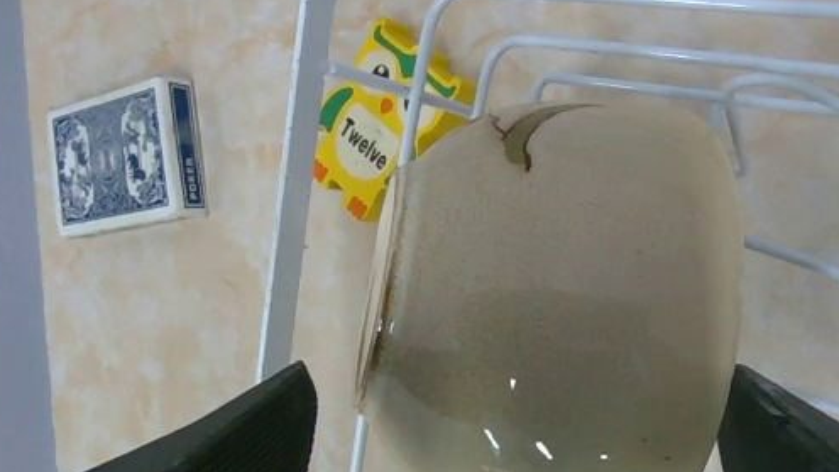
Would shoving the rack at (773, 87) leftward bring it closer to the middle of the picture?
Yes.
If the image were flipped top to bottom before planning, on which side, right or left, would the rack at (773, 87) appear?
Right.
